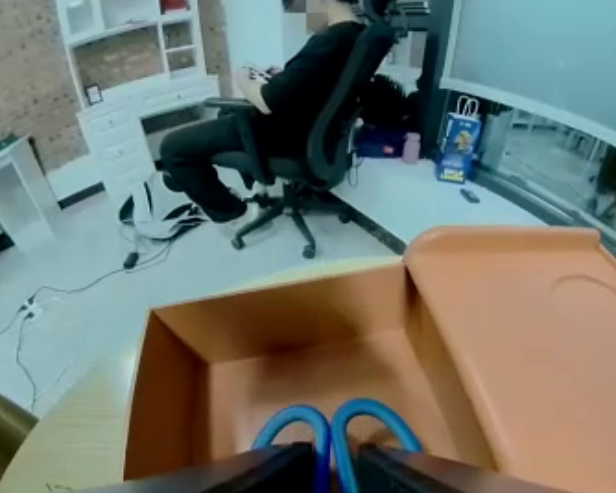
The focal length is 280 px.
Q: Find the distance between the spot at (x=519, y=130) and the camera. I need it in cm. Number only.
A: 107.4
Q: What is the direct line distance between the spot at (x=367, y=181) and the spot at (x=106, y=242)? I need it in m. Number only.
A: 1.572
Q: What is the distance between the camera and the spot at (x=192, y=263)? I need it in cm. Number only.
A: 137.1
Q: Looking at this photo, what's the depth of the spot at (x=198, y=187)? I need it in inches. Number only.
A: 50.3
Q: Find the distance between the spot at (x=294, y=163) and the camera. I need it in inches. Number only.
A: 45.6
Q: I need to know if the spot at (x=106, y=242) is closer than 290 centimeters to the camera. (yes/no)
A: yes
